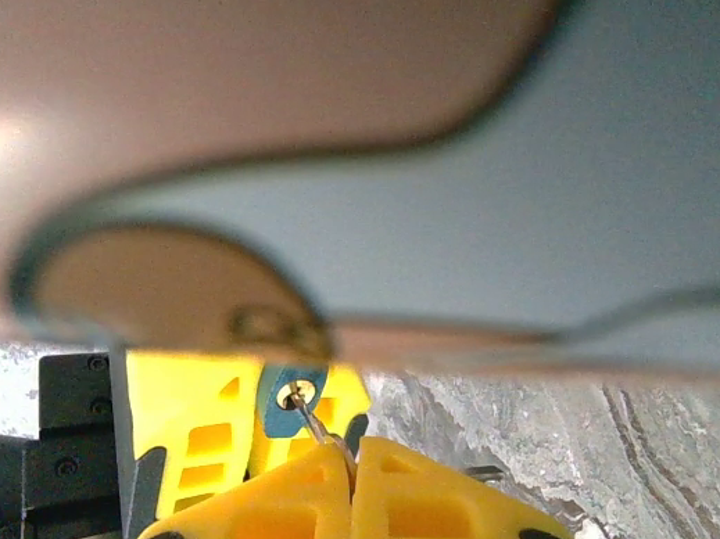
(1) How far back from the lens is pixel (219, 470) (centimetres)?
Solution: ~12.6 cm
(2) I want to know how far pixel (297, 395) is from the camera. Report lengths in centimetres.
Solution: ~11.2 cm
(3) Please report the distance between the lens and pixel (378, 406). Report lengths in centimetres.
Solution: ~36.7 cm
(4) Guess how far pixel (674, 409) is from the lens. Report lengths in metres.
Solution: ~0.124 m
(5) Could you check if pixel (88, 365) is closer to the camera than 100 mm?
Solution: nope
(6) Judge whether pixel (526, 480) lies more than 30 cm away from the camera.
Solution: nope
